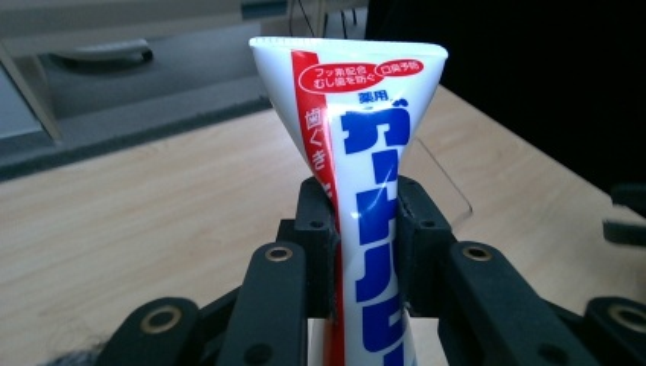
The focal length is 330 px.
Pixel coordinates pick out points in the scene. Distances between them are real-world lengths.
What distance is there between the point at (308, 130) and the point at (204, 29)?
Around 1.44 metres.
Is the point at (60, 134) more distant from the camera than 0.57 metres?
yes
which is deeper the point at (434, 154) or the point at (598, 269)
Farther: the point at (434, 154)
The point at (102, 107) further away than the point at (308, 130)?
yes
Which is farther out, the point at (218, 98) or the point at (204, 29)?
It would be the point at (218, 98).
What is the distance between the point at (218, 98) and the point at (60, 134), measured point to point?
It's about 0.62 metres.
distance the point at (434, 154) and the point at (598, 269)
Looks like 0.23 metres.
